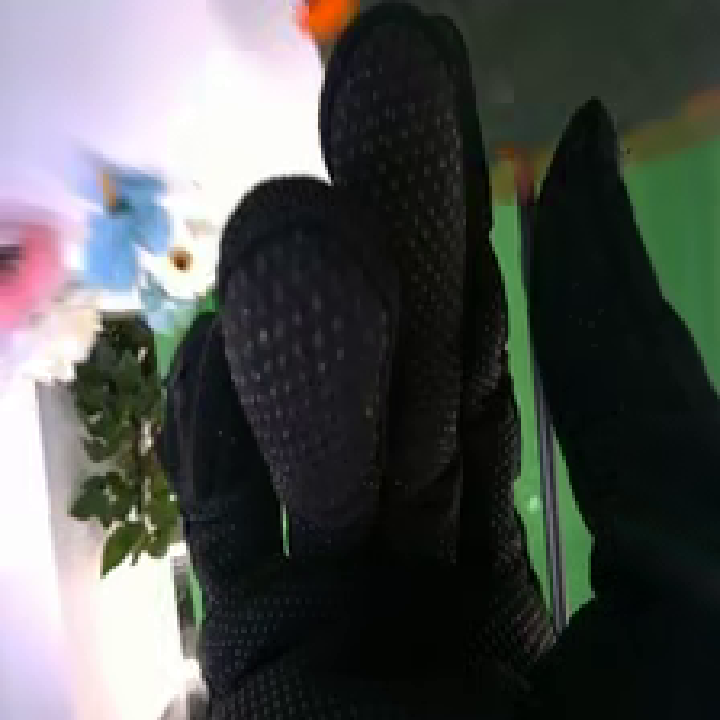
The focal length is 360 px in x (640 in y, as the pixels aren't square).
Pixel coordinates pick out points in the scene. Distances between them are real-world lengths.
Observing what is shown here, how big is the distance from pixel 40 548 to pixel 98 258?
3.094m

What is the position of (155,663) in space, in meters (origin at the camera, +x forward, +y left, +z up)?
(2.975, 1.717, -1.423)

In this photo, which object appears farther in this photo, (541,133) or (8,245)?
(541,133)

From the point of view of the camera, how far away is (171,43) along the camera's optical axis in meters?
0.131

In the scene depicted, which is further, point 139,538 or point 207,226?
point 139,538

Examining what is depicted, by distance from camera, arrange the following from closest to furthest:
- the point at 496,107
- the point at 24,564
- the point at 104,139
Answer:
the point at 104,139 < the point at 496,107 < the point at 24,564

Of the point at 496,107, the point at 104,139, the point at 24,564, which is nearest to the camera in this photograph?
the point at 104,139

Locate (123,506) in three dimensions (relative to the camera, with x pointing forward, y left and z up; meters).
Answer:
(2.662, 1.773, -0.618)

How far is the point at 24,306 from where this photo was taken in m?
0.191

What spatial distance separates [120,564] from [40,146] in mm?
3195

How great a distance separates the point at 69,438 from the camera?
2530 mm

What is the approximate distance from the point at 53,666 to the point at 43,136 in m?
3.235

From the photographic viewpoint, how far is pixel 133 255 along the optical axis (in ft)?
0.612

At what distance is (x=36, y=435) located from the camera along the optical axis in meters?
2.415

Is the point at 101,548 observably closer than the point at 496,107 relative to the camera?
No

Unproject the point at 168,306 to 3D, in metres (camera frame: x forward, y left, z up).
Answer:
(0.303, 0.164, 0.024)

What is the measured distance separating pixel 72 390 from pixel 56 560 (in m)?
0.656

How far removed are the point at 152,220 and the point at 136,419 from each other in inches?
119.82

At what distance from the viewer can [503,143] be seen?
10.22 inches

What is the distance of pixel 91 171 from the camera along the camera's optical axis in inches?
6.73

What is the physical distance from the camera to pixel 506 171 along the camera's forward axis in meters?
0.321

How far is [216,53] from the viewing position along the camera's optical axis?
139 millimetres

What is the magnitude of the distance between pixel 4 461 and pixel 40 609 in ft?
1.972
